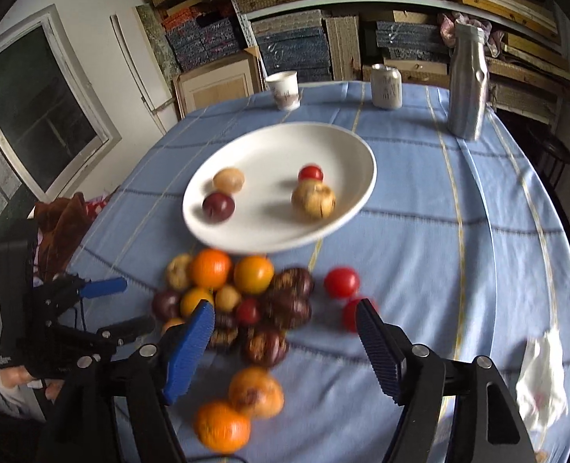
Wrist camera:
farther from camera (pixel x=316, y=410 vs pixel x=167, y=338): pixel x=316, y=410
pixel x=233, y=357 camera distance: 19.9 centimetres
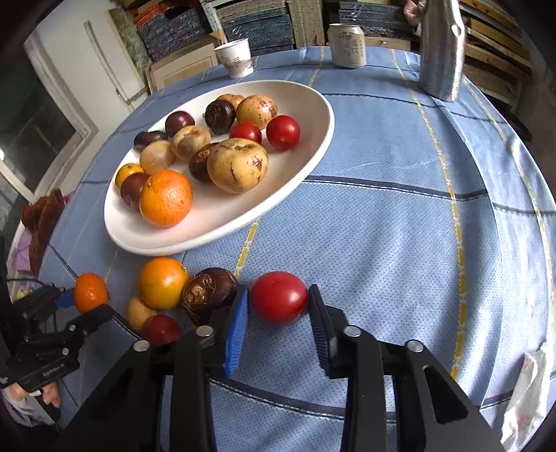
farther from camera (pixel x=393, y=114 vs pixel x=411, y=161): pixel x=393, y=114
pixel x=370, y=327 camera distance: 11.0 centimetres
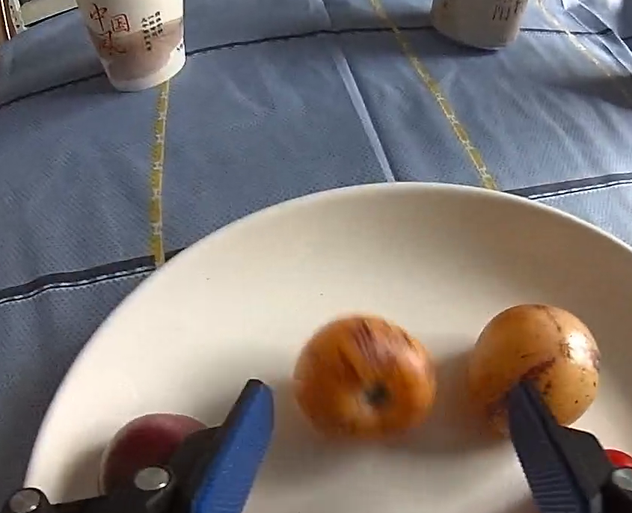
farther from camera (pixel x=468, y=218 vs pixel x=122, y=359): pixel x=468, y=218
pixel x=118, y=107 camera distance: 25.1 centimetres
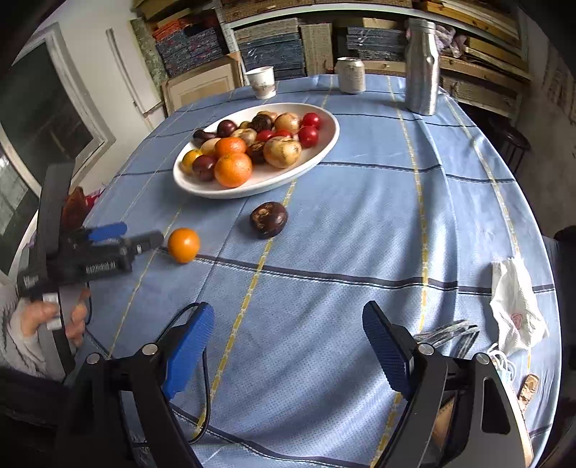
farther from camera (pixel x=242, y=431 vs pixel x=138, y=313): pixel x=138, y=313
pixel x=453, y=117 camera distance: 30.7 centimetres
